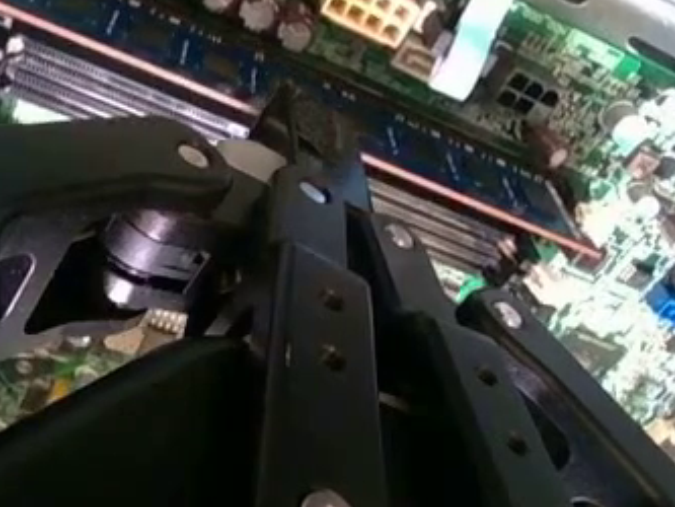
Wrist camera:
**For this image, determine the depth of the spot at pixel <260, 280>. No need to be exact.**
0.10 m

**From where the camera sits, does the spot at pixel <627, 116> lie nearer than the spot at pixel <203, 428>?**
no

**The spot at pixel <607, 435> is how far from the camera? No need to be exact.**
0.10 m

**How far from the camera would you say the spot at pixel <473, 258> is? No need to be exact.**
0.21 m

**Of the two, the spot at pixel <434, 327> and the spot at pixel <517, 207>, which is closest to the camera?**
the spot at pixel <434, 327>

